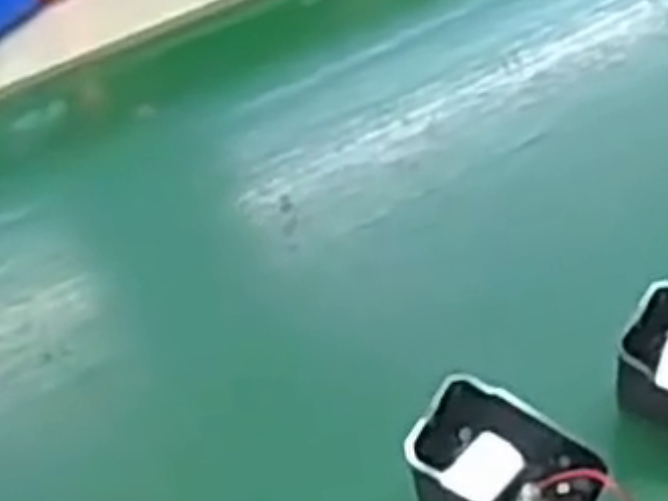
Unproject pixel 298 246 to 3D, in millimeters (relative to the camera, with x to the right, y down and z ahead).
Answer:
(-15, -2, 644)

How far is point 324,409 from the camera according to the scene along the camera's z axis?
651mm

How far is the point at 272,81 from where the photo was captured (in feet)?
2.300

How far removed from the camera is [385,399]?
0.647 meters

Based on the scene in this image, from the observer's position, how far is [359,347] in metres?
0.644

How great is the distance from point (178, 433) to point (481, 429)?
0.196 metres

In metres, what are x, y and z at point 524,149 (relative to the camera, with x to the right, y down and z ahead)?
(0.089, -0.048, 0.657)

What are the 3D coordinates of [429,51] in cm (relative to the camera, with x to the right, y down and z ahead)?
(4.9, -10.0, 71.2)

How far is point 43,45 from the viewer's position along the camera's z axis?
741 millimetres

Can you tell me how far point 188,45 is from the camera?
2.373ft

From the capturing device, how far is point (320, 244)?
0.640m

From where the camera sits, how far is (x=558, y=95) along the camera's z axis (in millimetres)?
681

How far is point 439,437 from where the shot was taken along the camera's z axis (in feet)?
1.610
